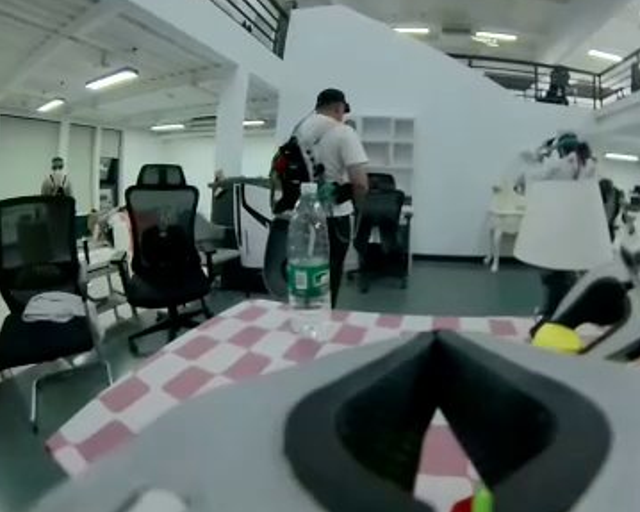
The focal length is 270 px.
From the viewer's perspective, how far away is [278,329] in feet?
2.099

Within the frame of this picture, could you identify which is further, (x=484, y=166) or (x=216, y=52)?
(x=484, y=166)

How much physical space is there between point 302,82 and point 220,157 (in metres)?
1.393

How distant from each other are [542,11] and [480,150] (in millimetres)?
4964

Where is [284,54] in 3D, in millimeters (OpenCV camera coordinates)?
(-669, -2582, 3107)

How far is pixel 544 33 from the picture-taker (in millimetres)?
3473

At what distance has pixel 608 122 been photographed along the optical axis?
2275 millimetres

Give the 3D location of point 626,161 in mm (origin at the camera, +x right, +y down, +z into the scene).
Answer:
(6700, -1892, 3119)

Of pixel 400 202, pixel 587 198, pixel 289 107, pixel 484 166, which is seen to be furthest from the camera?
pixel 289 107

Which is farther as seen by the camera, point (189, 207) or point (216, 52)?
point (216, 52)

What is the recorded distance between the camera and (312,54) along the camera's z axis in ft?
9.649

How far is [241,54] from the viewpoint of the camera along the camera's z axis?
2498 mm

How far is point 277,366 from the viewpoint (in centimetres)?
51.5

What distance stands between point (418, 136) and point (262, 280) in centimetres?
222.5

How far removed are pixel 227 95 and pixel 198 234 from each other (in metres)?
1.520

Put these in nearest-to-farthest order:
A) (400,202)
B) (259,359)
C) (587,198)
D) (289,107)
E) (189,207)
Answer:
(587,198) < (259,359) < (189,207) < (400,202) < (289,107)

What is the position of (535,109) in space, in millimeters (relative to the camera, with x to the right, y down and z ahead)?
(2482, -1741, 2169)

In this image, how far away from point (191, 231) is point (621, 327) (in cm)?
209.1

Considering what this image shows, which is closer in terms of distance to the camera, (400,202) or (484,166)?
(400,202)

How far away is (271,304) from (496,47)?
7900mm

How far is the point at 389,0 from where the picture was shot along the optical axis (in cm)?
439.1

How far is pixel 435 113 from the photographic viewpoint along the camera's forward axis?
2.571m

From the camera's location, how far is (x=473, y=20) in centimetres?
417.5
